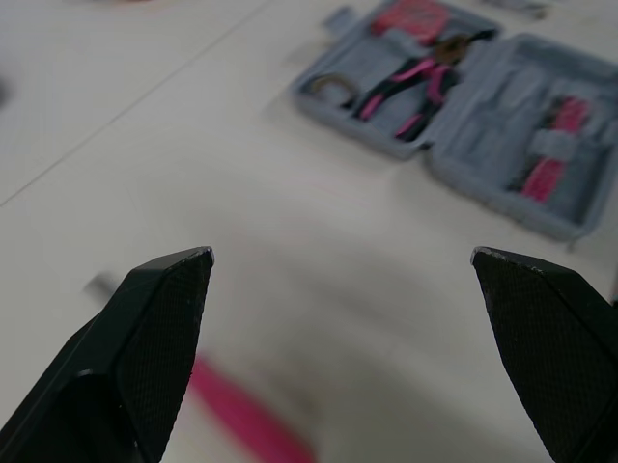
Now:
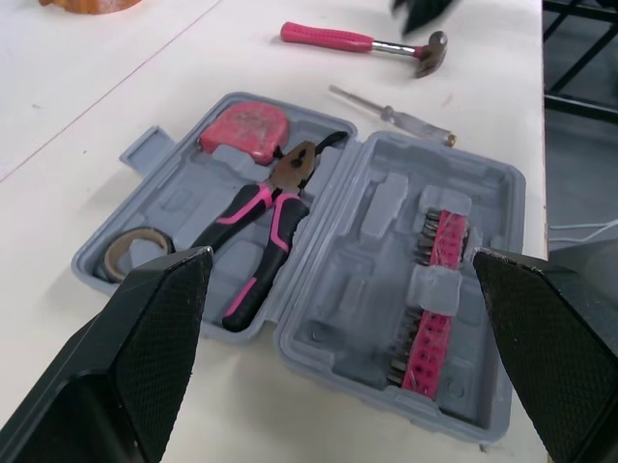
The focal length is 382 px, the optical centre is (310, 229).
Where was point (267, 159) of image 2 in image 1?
[428, 42]
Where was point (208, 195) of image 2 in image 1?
[380, 61]
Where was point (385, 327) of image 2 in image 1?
[510, 164]
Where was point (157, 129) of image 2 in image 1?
[347, 8]
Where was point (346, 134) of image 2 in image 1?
[492, 33]
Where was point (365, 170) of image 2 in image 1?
[507, 61]
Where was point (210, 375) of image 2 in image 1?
[380, 171]
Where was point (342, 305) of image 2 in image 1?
[479, 145]
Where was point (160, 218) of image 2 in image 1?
[347, 70]
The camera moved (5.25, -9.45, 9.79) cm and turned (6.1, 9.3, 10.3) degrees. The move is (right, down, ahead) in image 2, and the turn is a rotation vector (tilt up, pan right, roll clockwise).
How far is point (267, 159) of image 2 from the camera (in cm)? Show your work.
In image 1: (428, 42)
Lens distortion: small
Without the rotation = (428, 42) rotated by (-6.1, -9.3, -10.3) degrees = (330, 83)
Shift in y = 83 − 159 = -76 px
Pixels from centre = 83 − 229 = -146 px
Depth = (focal length × move down − pixels from centre × move ahead) ÷ shift = (382 × (-9.45) − (-146) × 9.79) ÷ (-76) = (-3609.9 − (-1429.34)) ÷ (-76) = -2180.56 ÷ (-76) = 28.7 cm
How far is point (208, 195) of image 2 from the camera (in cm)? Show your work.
In image 1: (380, 61)
Lens distortion: small
Without the rotation = (380, 61) rotated by (-6.1, -9.3, -10.3) degrees = (290, 105)
Shift in y = 105 − 195 = -90 px
Pixels from centre = 105 − 229 = -124 px
Depth = (focal length × move down − pixels from centre × move ahead) ÷ shift = (382 × (-9.45) − (-124) × 9.79) ÷ (-90) = (-3609.9 − (-1213.96)) ÷ (-90) = -2395.94 ÷ (-90) = 26.6 cm
